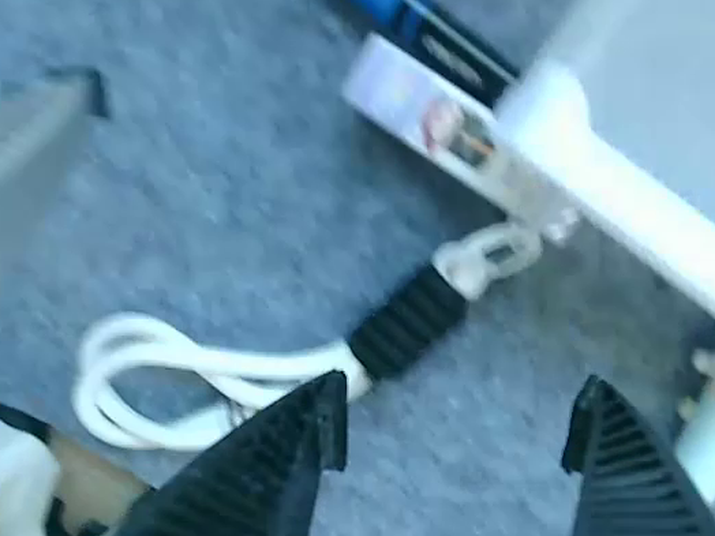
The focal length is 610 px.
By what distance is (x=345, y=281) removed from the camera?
6.57 inches

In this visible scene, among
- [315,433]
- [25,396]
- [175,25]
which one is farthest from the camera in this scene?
[25,396]

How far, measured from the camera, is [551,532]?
0.549 ft

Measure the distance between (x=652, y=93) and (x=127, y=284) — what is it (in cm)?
14.8

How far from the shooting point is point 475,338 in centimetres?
16.3

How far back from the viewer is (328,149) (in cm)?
16.2

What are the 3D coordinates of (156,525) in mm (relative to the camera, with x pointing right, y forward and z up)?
(-27, 85, -35)

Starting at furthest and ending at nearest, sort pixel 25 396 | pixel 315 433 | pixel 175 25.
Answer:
pixel 25 396 > pixel 175 25 > pixel 315 433

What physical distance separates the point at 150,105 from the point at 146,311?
58mm

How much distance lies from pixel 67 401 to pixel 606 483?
0.16 m

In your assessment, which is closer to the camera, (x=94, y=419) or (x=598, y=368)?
(x=598, y=368)

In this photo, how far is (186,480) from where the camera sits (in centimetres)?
9.4

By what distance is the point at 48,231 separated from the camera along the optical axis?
0.18 metres

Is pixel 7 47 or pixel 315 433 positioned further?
pixel 7 47

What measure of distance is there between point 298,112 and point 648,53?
8.7 cm

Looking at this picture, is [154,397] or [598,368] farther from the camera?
[154,397]

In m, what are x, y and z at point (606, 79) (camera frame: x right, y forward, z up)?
(0.060, 0.145, 0.045)

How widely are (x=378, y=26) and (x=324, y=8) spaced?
0.58 inches

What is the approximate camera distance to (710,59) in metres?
0.14

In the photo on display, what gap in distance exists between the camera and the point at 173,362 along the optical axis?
0.582 feet

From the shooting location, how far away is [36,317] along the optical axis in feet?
0.62

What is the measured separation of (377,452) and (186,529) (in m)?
0.10

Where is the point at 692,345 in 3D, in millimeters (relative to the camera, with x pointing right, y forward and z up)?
(85, 153, -20)
